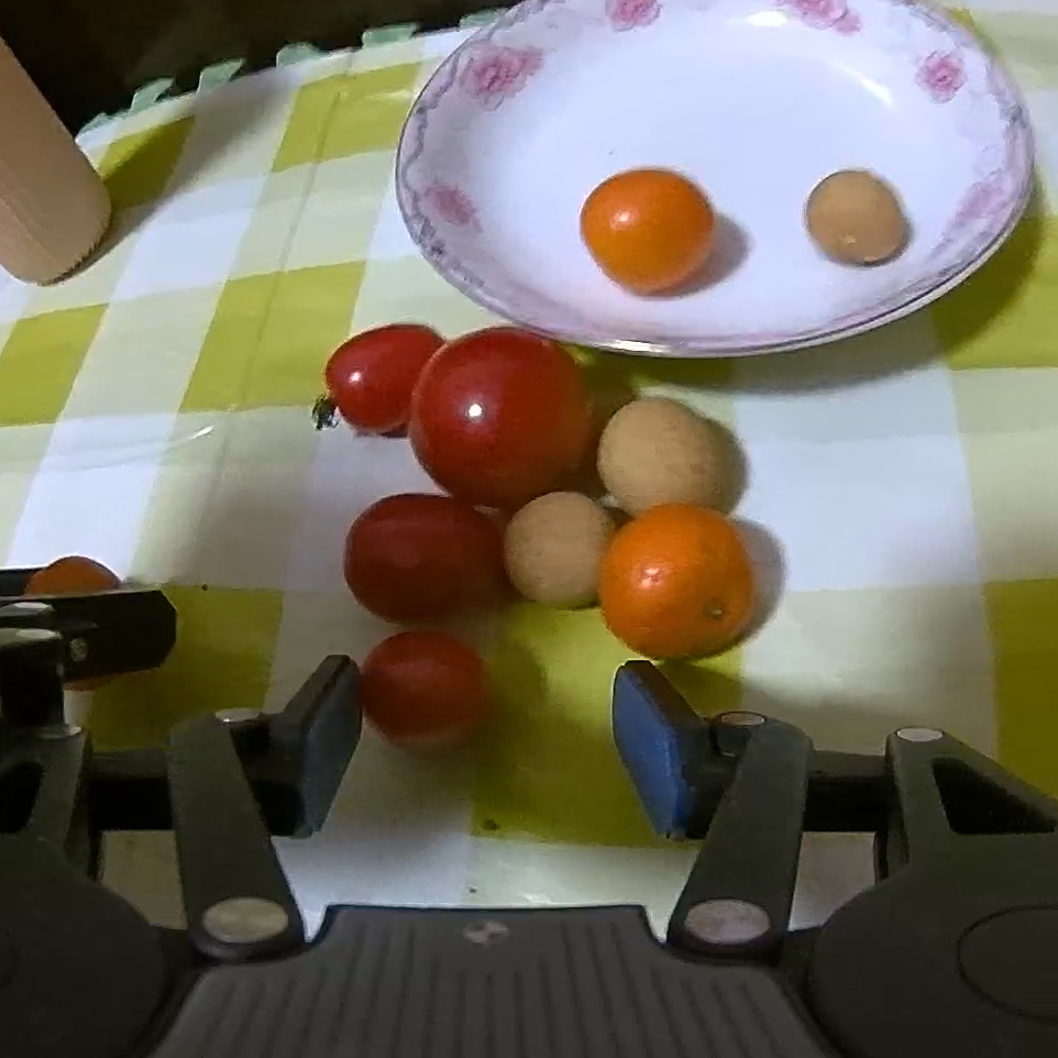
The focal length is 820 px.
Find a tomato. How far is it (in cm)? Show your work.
Location: (425, 691)
Edge pixels: (422, 631), (429, 749)
Apparent size = √((429 - 422)² + (749 - 631)²) = 118 px
True size ≈ 2.3 cm
Depth = focal length × true size / apparent size = 820 × 2.3 / 118 = 16.0 cm
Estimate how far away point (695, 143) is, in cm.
22.9
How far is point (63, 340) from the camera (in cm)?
27.9
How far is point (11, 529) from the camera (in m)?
0.238
